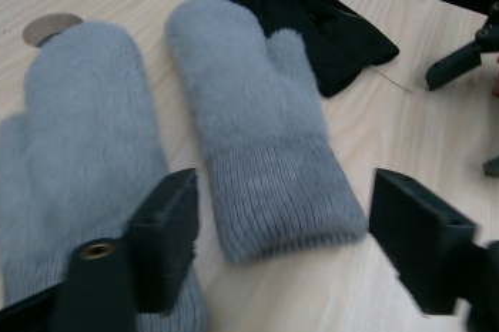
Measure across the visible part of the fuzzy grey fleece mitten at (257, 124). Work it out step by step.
True span ≈ 8.0 cm
Edge pixels: (202, 139), (319, 108)
Apparent span = √((319 − 202)² + (139 − 108)²) = 121 px
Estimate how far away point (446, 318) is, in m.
0.169
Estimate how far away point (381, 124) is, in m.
0.241
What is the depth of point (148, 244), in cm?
6.9
